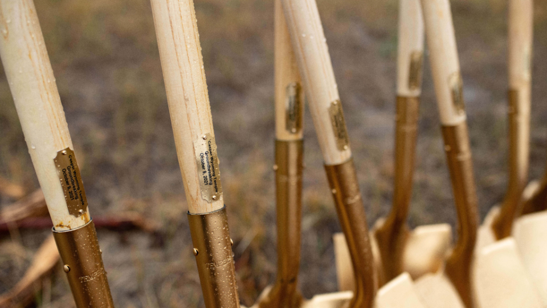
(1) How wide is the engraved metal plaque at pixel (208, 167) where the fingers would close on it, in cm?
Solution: Just about 1.8cm.
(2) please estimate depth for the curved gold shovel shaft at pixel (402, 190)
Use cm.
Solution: That's 68.9cm.
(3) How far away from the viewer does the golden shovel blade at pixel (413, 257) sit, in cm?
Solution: Around 71.1cm.
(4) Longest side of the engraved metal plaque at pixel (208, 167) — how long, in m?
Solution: It comes to about 0.059m.
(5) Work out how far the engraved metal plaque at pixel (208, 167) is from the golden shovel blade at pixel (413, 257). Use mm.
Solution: Roughly 427mm.
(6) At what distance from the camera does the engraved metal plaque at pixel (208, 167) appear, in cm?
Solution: I'd say 41.4cm.
